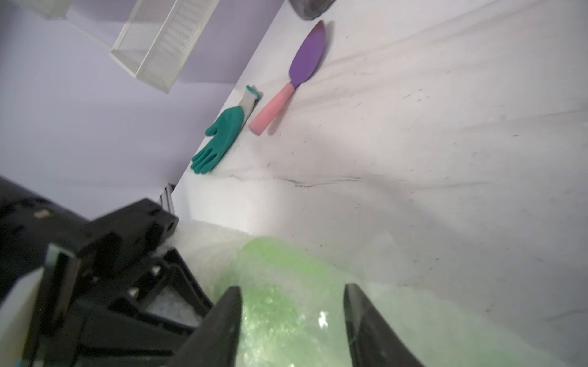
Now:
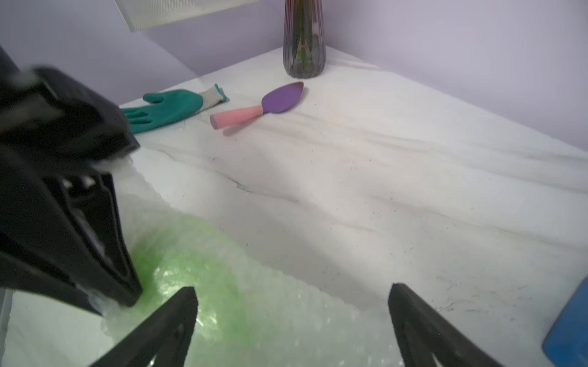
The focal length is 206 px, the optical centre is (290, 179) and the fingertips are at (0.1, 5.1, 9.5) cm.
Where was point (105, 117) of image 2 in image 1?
[123, 235]
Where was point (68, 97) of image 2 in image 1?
[85, 244]
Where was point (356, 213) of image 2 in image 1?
[443, 166]
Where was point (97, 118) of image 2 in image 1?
[119, 238]
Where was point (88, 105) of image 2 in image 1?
[108, 235]
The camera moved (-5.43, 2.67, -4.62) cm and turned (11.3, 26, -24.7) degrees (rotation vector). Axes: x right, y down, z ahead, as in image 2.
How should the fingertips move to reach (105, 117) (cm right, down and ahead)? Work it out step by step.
Same point in image 1: (123, 235)
Lens distortion: small
Without the rotation = (123, 235) rotated by (-11.3, -26, 24.7) degrees = (-214, 167)
Shift in x = -214 - 105 = -319 px
Pixels from centre = -214 - 290 = -504 px
Depth = (focal length · move right - pixels from centre · move ahead) / shift = (206 · (-5.43) - (-504) · (-4.62)) / (-319) = (-1118.58 - 2328.48) / (-319) = -3447.06 / (-319) = 10.8 cm
Right of the camera ≈ -9.7 cm
Down from the camera ≈ -3.0 cm
From the fingertips = (right, down, depth) - fingertips = (-9.7, -3.0, 10.8) - (0.1, 5.1, 9.5) = (-9.8, -8.1, 1.3) cm
Between the fingers? no
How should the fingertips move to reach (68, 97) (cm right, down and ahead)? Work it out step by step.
Same point in image 1: (85, 244)
Lens distortion: small
Without the rotation = (85, 244) rotated by (-11.3, -26, 24.7) degrees = (-396, 144)
Shift in x = -396 - 68 = -464 px
Pixels from centre = -396 - 290 = -686 px
Depth = (focal length · move right - pixels from centre · move ahead) / shift = (206 · (-5.43) - (-686) · (-4.62)) / (-464) = (-1118.58 - 3169.32) / (-464) = -4287.9 / (-464) = 9.2 cm
Right of the camera ≈ -9.9 cm
Down from the camera ≈ -3.5 cm
From the fingertips = (right, down, depth) - fingertips = (-9.9, -3.5, 9.2) - (0.1, 5.1, 9.5) = (-10.0, -8.6, -0.3) cm
Between the fingers? no
